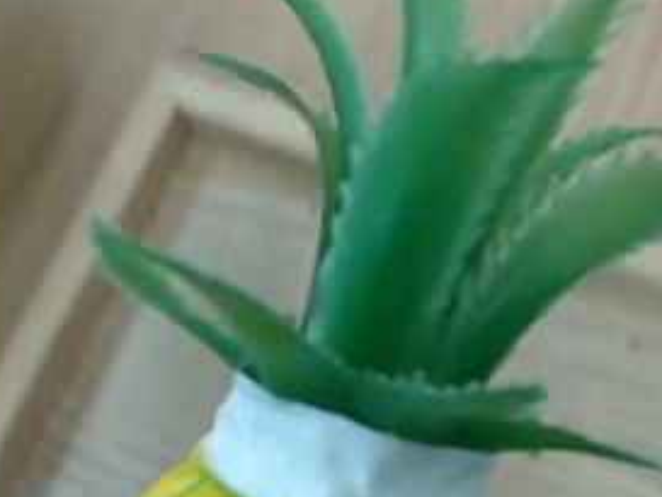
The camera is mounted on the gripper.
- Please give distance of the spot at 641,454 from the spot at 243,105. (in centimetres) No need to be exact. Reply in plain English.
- ~11 cm
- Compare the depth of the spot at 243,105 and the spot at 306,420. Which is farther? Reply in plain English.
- The spot at 243,105, it's more distant.
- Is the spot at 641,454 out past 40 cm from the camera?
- no
